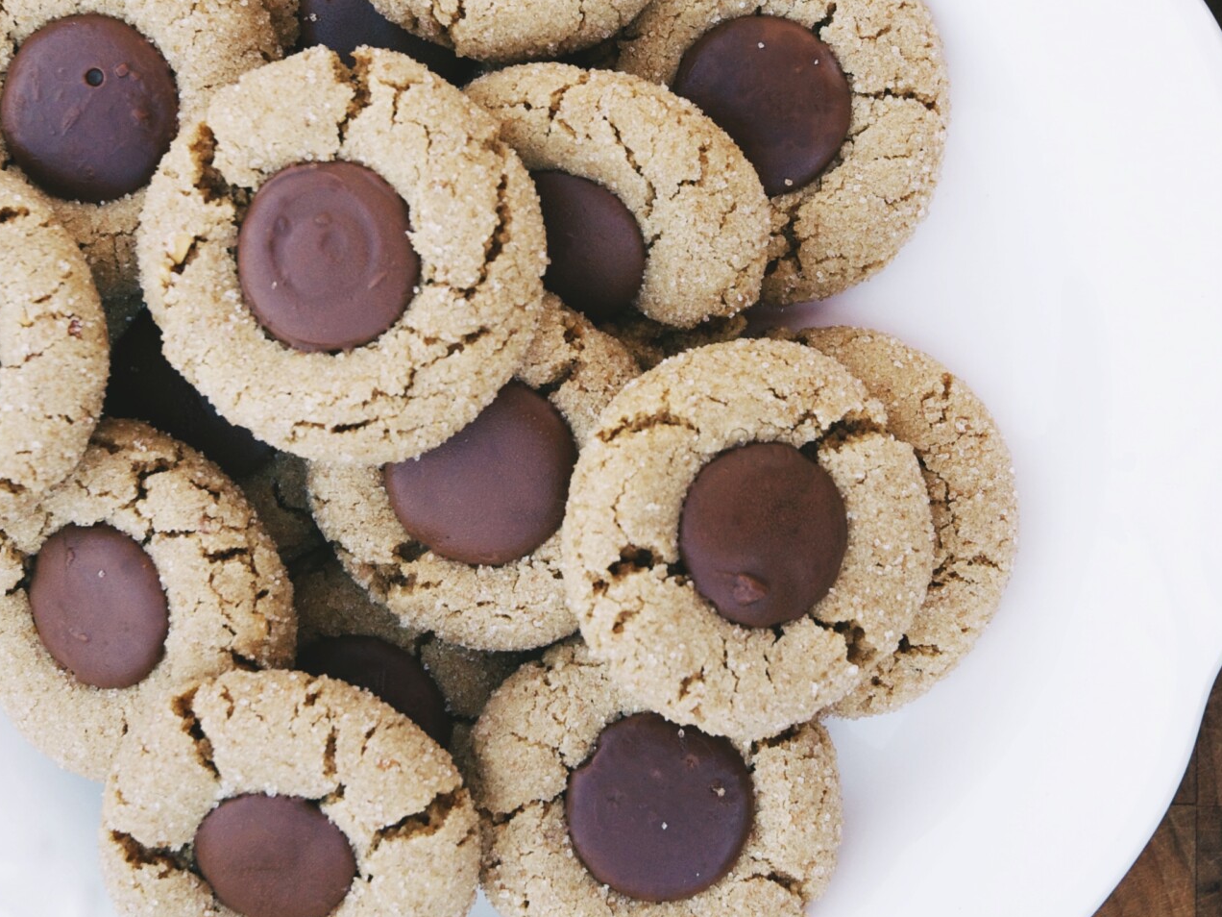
Query: Depth of the round chocolate candy @ (88, 108) from the viewer? Reply in plain English.
Result: About 15.3 in.
Query: I'd like the distance from the camera to the almond butter cookie @ (342, 255). Reply in plain English.
Result: 14.3 in.
Query: camera to pixel (612, 468) distance pls
Reply in plain English.
Result: The camera is 14.4 in from pixel (612, 468).
Query: How far does pixel (673, 444) lie from the point of view of this shot? Reply in plain English.
Result: It's roughly 14.5 in from the lens.
